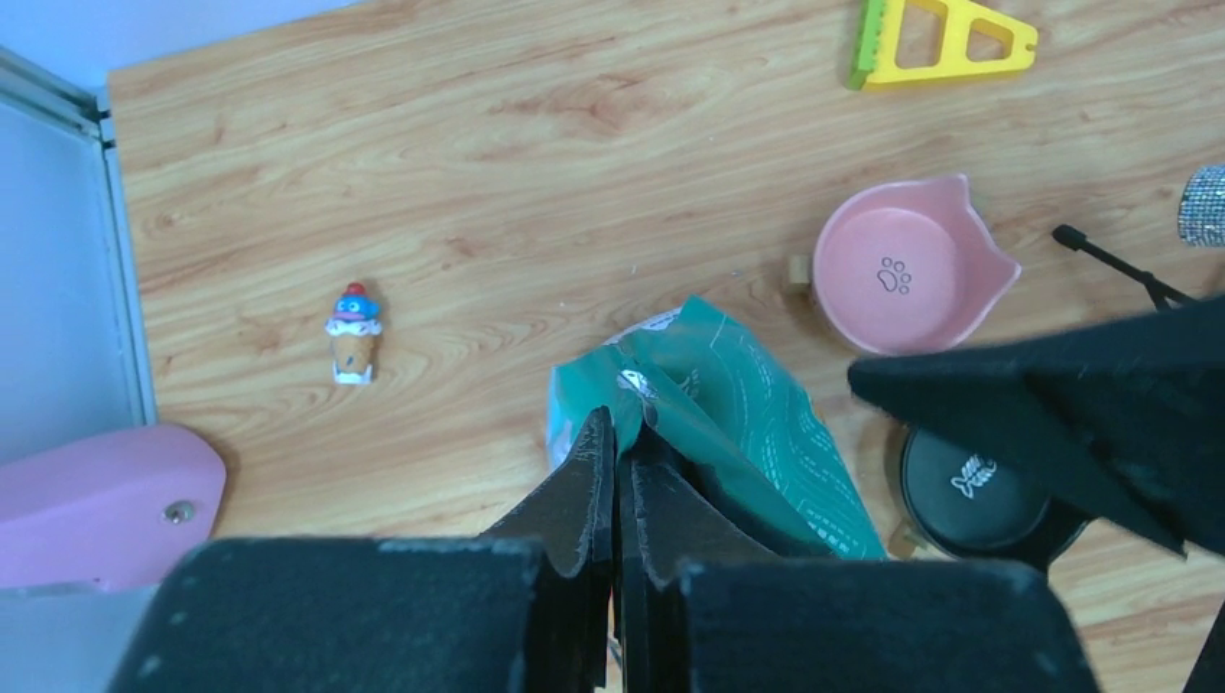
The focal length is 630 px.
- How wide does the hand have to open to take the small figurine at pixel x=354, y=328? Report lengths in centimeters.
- Approximately 3.6 cm.
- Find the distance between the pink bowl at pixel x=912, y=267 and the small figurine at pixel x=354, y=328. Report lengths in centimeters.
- That's roughly 42.8 cm.
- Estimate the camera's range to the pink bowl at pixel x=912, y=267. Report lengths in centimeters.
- 46.6 cm or so.
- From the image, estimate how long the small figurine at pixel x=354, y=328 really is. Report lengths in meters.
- 0.079 m or so.
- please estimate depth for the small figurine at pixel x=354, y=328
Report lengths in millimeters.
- It's 484 mm away.
